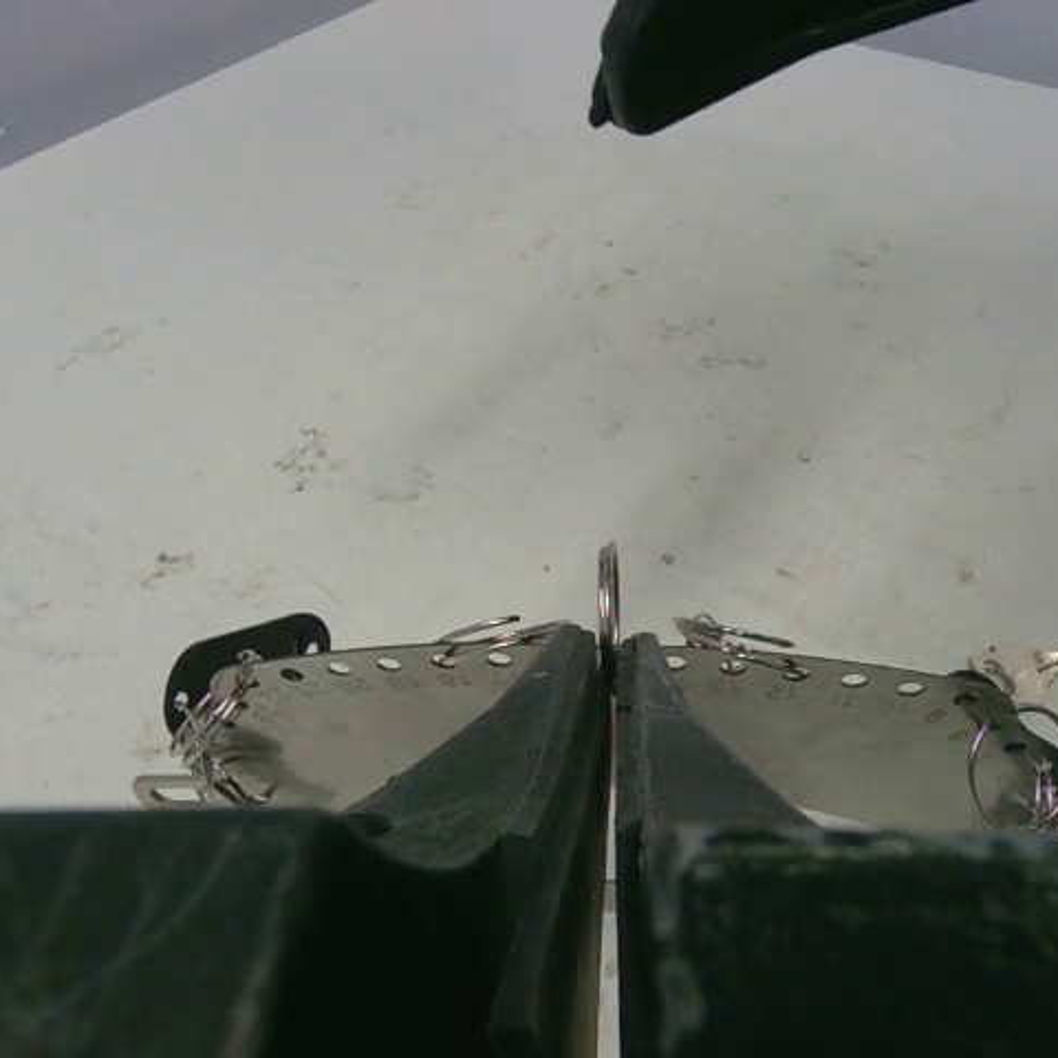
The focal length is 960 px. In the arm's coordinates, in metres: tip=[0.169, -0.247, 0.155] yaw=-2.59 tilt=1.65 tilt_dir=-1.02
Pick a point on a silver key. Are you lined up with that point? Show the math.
Silver key: at (1021, 666)
Where the gripper would land if it went straight down: (630, 979)
Error right in the picture ≈ 0.129 m
Error up in the picture ≈ 0.100 m
Picture right, in the arm's axes = (cos(yaw), sin(yaw)) = (cos(-2.59), sin(-2.59)) = (-0.852, -0.524)
Picture up, in the arm's axes = (-sin(yaw), cos(yaw)) = (0.524, -0.852)
Move = error right × picture right + error up × picture up = 0.129 × (-0.852, -0.524) + 0.100 × (0.524, -0.852) = (-0.058, -0.153) m
New position = tip + move = (0.169, -0.247) + (-0.058, -0.153) = (0.111, -0.400) m
Distance to move = √((-0.058)² + (-0.153)²) = 0.164 m
Lined up (within 0.02 m)? 0.164 ≥ 0.02, so no
